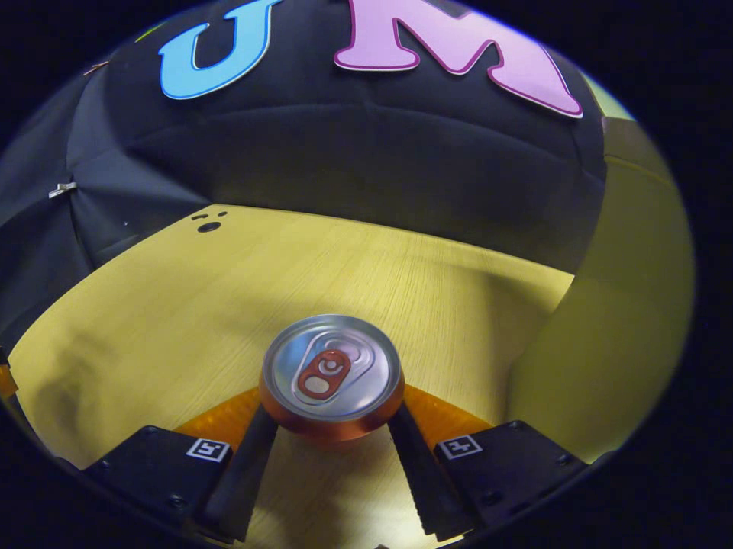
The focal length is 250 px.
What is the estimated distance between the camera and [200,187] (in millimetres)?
494

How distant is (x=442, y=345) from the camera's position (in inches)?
9.62

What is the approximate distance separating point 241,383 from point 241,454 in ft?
0.48

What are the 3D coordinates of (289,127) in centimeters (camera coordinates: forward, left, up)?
(33.1, 11.7, 28.6)

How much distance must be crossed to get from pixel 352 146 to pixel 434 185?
149mm

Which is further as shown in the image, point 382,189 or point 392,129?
point 382,189

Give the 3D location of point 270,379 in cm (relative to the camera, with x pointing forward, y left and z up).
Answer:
(8.3, 3.6, -4.7)

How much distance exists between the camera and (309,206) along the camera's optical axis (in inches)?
19.22

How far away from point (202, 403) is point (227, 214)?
0.51 meters

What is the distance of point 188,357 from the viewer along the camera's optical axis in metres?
0.19

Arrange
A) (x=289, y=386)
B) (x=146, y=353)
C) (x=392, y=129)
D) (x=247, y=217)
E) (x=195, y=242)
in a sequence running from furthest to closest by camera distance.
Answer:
(x=247, y=217) > (x=195, y=242) > (x=392, y=129) > (x=146, y=353) > (x=289, y=386)

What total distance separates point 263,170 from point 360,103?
0.840ft

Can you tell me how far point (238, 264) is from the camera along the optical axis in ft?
1.12

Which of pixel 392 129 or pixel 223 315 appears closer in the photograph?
pixel 223 315

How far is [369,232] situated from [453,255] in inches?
6.32

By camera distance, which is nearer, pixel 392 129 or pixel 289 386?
pixel 289 386

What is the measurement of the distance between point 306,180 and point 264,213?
0.16 meters

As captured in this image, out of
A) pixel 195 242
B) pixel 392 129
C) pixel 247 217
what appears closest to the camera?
pixel 392 129

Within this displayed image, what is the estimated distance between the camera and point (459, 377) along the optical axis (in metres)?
0.21

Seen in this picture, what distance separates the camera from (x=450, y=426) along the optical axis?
82 mm

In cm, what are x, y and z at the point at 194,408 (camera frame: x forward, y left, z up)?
(14.4, 14.6, -13.5)

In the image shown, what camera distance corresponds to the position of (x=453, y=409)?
9.7 centimetres

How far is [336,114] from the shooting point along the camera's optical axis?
0.983 ft
